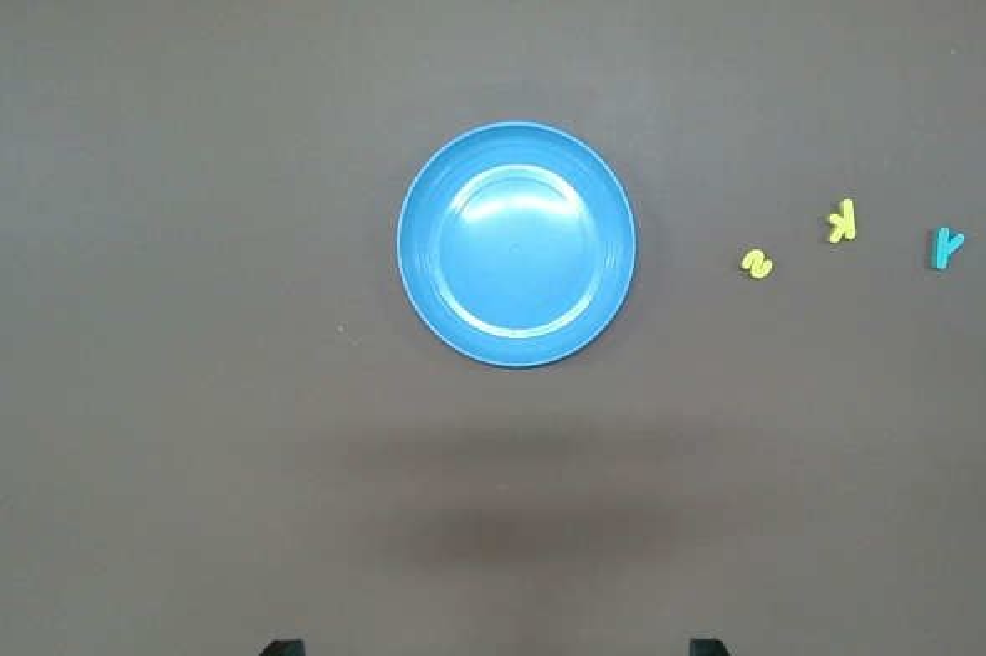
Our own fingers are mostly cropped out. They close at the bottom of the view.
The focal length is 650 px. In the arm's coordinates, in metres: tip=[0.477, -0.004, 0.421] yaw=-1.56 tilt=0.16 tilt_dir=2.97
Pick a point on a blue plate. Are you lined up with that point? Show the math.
Blue plate: at (514, 225)
Where the gripper would land: (541, 366)
Gap right in the picture ≈ -0.021 m
Gap up in the picture ≈ 0.119 m
Picture right, in the arm's axes = (cos(yaw), sin(yaw)) = (cos(-1.56), sin(-1.56)) = (0.011, -1.000)
Picture up, in the arm's axes = (-sin(yaw), cos(yaw)) = (1.000, 0.011)
Move = gap right × picture right + gap up × picture up = -0.021 × (0.011, -1.000) + 0.119 × (1.000, 0.011) = (0.119, 0.022) m
New position = tip + move = (0.477, -0.004) + (0.119, 0.022) = (0.596, 0.018) m
Distance to move = √(0.119² + 0.022²) = 0.121 m
Lined up (within 0.02 m)? 0.121 ≥ 0.02, so no
